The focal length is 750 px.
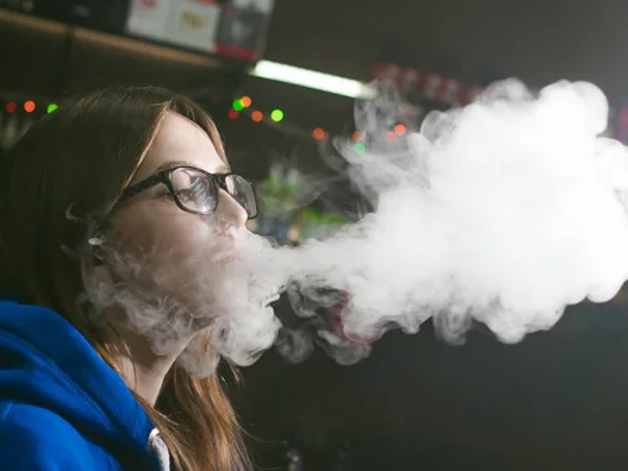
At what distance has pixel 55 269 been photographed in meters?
1.07

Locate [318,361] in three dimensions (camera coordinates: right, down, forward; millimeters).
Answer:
(21, 619, 3705)

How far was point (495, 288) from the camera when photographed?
5.64 ft

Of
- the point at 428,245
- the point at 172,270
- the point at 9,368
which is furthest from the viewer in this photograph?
the point at 428,245

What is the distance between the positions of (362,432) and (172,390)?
8.24 feet

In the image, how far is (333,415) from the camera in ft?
12.0

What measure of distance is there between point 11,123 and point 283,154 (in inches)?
47.8

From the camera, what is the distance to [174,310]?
1078 millimetres

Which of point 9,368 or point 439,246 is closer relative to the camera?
point 9,368

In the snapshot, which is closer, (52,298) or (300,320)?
(52,298)

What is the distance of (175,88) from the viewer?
359cm

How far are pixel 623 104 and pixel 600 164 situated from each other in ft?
9.11

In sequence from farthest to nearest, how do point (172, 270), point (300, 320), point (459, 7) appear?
point (459, 7), point (300, 320), point (172, 270)

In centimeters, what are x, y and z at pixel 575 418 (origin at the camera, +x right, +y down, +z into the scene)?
(139, 97, 398)

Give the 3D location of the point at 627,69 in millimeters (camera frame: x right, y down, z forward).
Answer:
(1852, -984, 4428)

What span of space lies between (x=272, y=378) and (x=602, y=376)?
182 cm

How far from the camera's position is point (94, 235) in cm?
107

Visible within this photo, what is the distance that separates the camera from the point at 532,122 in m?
1.75

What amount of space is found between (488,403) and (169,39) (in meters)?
2.39

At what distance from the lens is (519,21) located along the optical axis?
433 centimetres

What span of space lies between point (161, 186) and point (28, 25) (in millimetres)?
2760

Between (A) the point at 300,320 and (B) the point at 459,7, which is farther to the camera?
(B) the point at 459,7

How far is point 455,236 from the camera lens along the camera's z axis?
65.6 inches
